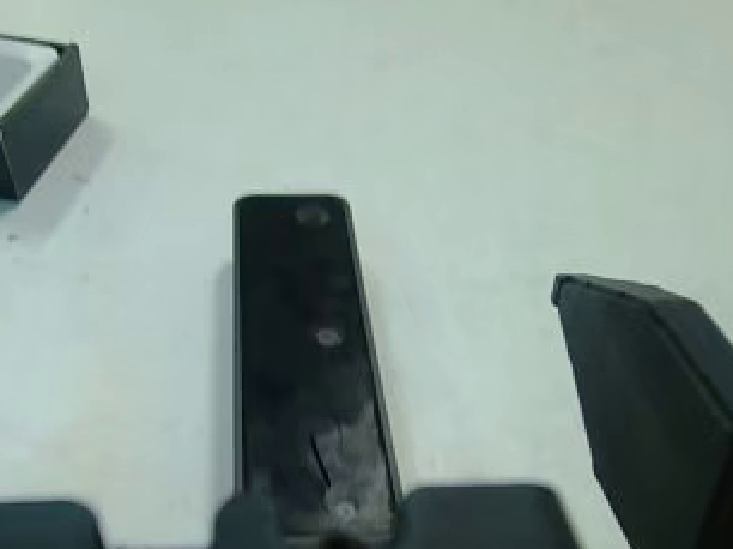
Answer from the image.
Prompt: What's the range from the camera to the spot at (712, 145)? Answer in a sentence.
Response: I'd say 0.241 m.

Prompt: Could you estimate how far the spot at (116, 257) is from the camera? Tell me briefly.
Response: About 0.173 m.

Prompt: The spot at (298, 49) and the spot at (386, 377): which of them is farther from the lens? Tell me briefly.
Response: the spot at (298, 49)

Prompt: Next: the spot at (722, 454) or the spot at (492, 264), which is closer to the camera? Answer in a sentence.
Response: The nearer one is the spot at (722, 454).

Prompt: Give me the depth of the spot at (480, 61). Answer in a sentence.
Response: The camera is 0.268 m from the spot at (480, 61).

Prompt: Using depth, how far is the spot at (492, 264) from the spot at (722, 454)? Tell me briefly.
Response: About 0.111 m apart.

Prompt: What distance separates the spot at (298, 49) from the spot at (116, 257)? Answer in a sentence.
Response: I'd say 0.123 m.

